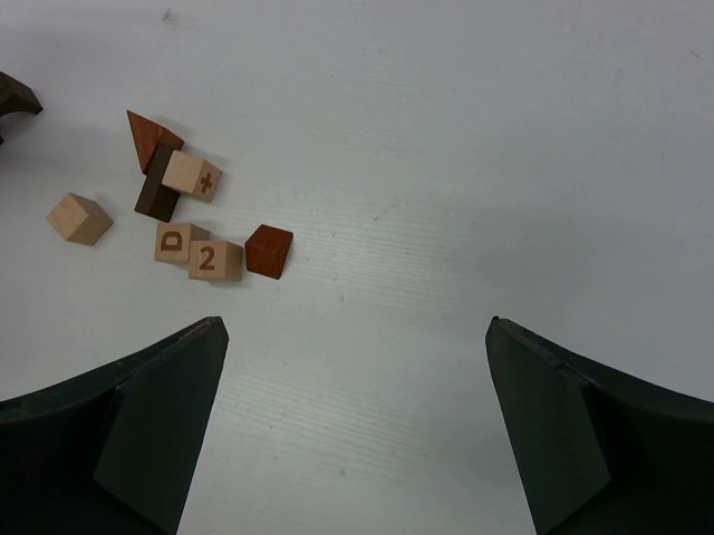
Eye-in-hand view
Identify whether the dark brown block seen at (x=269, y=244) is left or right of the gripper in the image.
That's left.

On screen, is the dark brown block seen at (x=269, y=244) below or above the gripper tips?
The dark brown block seen at (x=269, y=244) appears above the gripper tips in the picture.

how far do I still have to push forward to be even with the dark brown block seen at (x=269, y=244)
0.154 metres forward.

